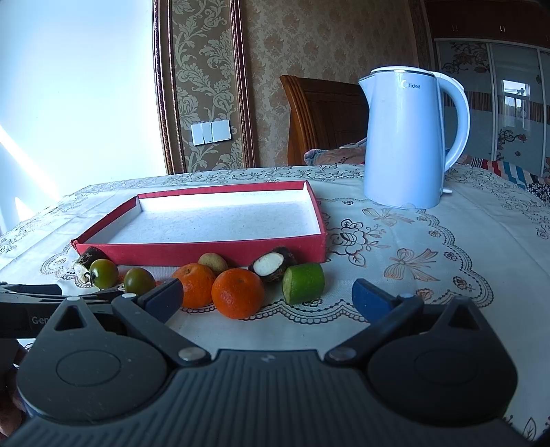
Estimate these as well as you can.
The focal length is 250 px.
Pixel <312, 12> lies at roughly 45.5 inches from the camera.
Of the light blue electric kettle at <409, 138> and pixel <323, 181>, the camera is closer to the light blue electric kettle at <409, 138>.
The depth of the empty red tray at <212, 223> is 14.4 inches.
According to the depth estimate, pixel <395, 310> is 2.9 inches from the camera.
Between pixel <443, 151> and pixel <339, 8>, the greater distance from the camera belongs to pixel <339, 8>.
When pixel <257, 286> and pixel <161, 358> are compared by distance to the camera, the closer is pixel <161, 358>.
